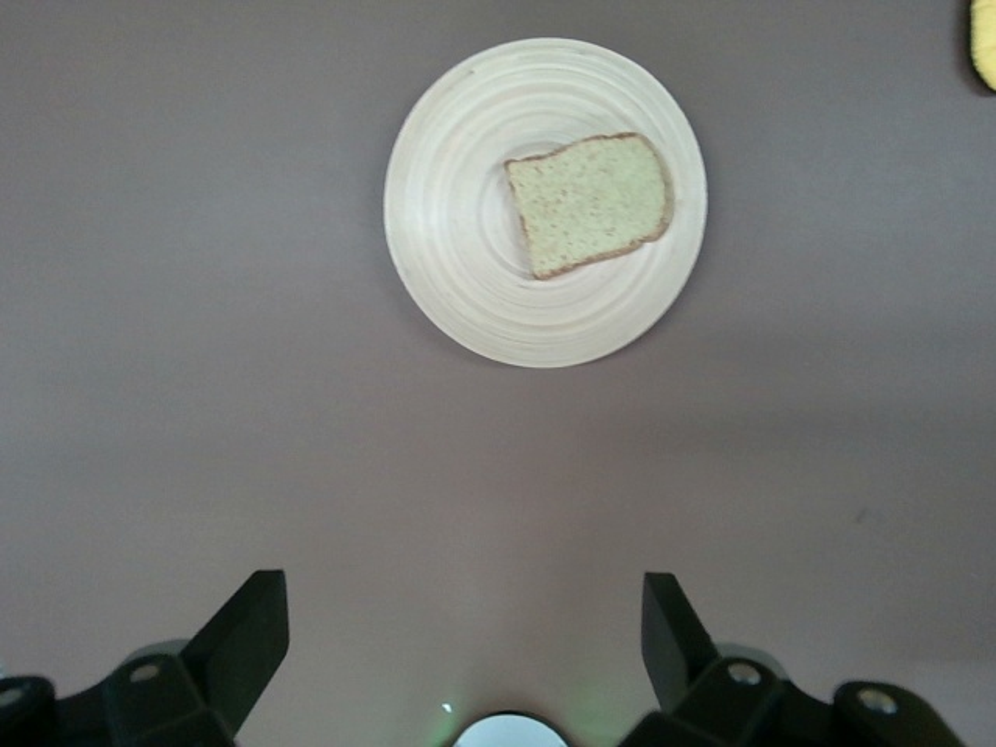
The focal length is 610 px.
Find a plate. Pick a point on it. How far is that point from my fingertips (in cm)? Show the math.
Where the fingertips would meet: pixel (465, 608), depth ≈ 16.4 cm
Plate: pixel (526, 97), depth ≈ 56.8 cm
Ahead = object depth − fingertip depth = 56.8 − 16.4 = 40.4 cm
Right of the fingertips ≈ 3.3 cm
Down from the fingertips ≈ -33.0 cm
Distance = √(ahead² + right² + down²) = √(40.4² + 3.3² + (-33.0)²) = 52.3 cm
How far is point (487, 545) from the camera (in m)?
0.679
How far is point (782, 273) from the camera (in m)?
0.602
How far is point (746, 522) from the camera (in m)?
0.652
